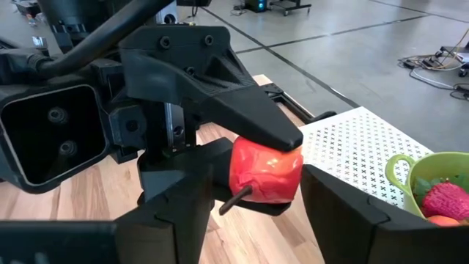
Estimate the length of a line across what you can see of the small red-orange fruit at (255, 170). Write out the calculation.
Actual span ≈ 2.7 cm
Endpoints: (229, 166), (300, 177)
Span in pixels = √((300 − 229)² + (177 − 166)²) = 72 px
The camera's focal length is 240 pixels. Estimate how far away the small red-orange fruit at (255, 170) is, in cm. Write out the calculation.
Depth = focal length × actual span / span in pixels = 240 × 2.7 / 72 = 9.0 cm
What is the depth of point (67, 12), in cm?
15.1
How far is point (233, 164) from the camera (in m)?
0.092
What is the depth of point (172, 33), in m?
0.107
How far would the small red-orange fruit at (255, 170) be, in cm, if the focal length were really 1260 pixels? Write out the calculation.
Depth = focal length × actual span / span in pixels = 1260 × 2.7 / 72 = 47.2 cm
